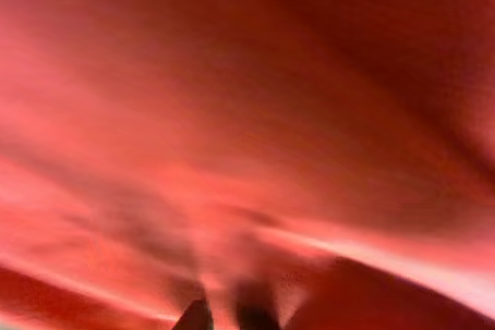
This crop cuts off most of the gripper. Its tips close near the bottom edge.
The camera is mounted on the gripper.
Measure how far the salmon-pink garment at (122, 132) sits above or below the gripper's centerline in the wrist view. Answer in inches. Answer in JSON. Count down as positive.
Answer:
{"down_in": -2.2}
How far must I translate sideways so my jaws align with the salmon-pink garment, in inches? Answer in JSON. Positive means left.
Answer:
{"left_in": 0.7}
